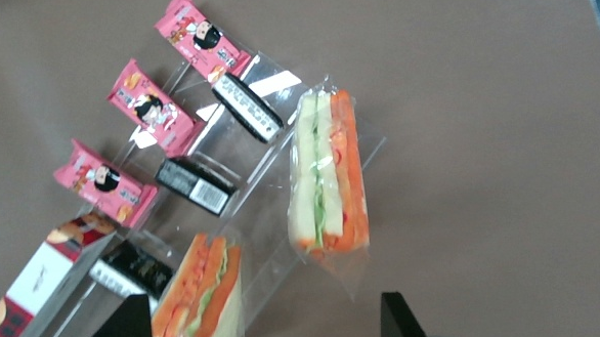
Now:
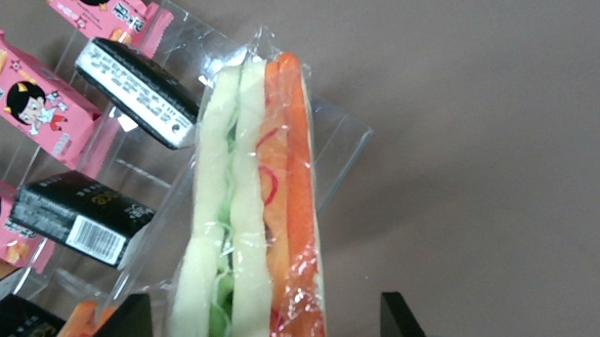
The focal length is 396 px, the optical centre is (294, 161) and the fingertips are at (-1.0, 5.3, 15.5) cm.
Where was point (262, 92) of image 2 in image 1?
[330, 110]
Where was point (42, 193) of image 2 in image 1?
[178, 164]
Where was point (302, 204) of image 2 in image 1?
[355, 166]
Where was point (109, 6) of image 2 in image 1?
[214, 50]
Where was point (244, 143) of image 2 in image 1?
[323, 136]
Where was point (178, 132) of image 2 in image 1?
[270, 132]
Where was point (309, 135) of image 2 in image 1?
[356, 134]
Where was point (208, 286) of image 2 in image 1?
[312, 197]
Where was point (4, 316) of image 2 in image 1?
[127, 251]
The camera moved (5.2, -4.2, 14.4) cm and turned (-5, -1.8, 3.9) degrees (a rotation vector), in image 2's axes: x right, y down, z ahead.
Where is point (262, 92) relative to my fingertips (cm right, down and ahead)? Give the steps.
Same point in image 1: (330, 110)
Lens distortion: small
Without the rotation = (330, 110) rotated by (5, 1.8, -3.9) degrees = (338, 71)
Disparity in x = 338 - 262 = 76 px
Pixels from centre = 338 - 294 = 44 px
Depth = (focal length * move right - pixels from centre * move ahead) / disparity = (396 * 5.2 - 44 * 14.4) / 76 = (2059.2 - 633.6) / 76 = 1425.6 / 76 = 18.8 cm
Right of the camera = (x - centre x) * depth / focal length = (262 - 294) * 18.8 / 396 = -1.5 cm
Down from the camera = (y - centre y) * depth / focal length = (92 - 161) * 18.8 / 396 = -3.3 cm
From the fingertips = (right, down, depth) - fingertips = (-1.5, -3.3, 18.8) - (-1.0, 5.3, 15.5) = (-0.5, -8.6, 3.3) cm
Between the fingers? no
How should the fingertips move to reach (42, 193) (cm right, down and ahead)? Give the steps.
Same point in image 1: (178, 164)
Lens distortion: small
Without the rotation = (178, 164) rotated by (5, 1.8, -3.9) degrees = (190, 137)
Disparity in x = 190 - 42 = 148 px
Pixels from centre = 190 - 294 = -104 px
Depth = (focal length * move right - pixels from centre * move ahead) / disparity = (396 * 5.2 - (-104) * 14.4) / 148 = (2059.2 - (-1497.6)) / 148 = 3556.8 / 148 = 24.0 cm
Right of the camera ≈ -15.4 cm
Down from the camera ≈ 2.0 cm
From the fingertips = (right, down, depth) - fingertips = (-15.4, 2.0, 24.0) - (-1.0, 5.3, 15.5) = (-14.4, -3.3, 8.5) cm
Between the fingers? no
